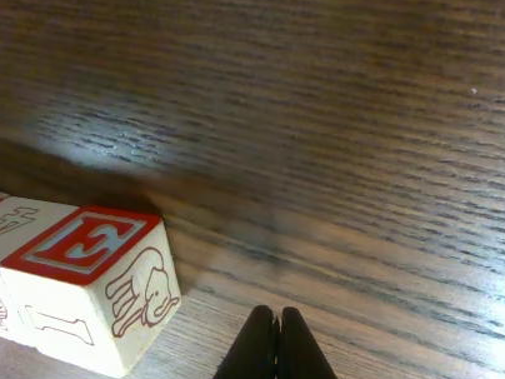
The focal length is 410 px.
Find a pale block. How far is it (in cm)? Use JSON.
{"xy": [90, 279], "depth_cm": 9.2}
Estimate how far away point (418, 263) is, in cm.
9.2
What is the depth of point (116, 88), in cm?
10.1
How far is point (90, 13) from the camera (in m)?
0.094
